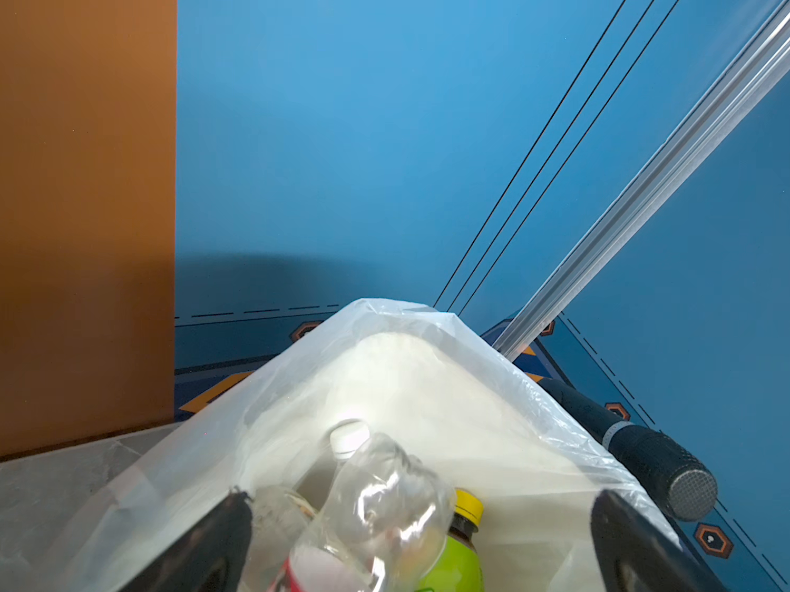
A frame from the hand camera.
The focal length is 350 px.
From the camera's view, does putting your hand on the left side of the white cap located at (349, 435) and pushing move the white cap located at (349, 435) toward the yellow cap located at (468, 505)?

yes

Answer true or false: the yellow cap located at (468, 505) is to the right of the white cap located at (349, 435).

true

